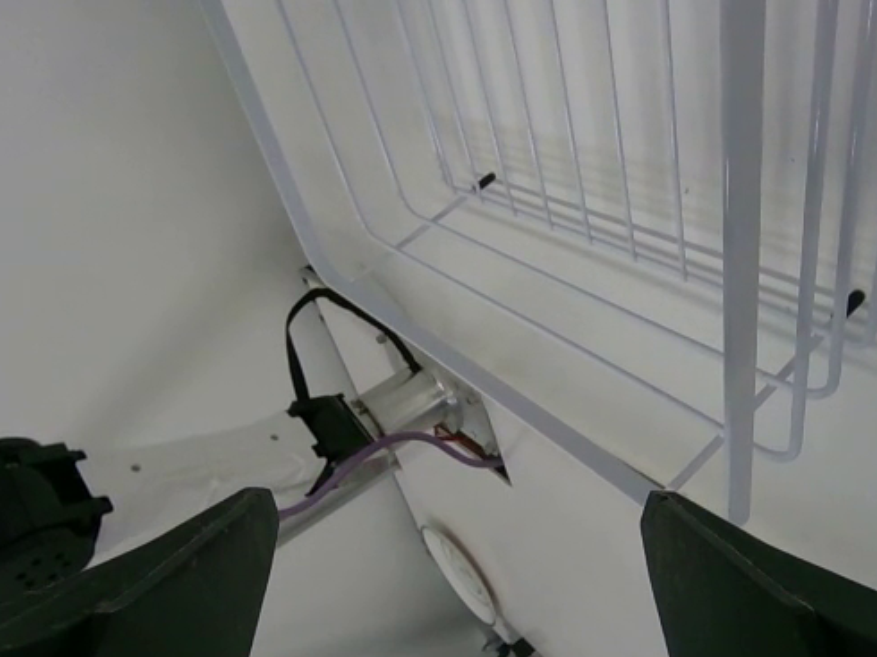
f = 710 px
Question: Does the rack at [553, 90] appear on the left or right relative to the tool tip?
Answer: Looks like right.

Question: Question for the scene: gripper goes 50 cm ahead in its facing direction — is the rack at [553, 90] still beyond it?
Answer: no

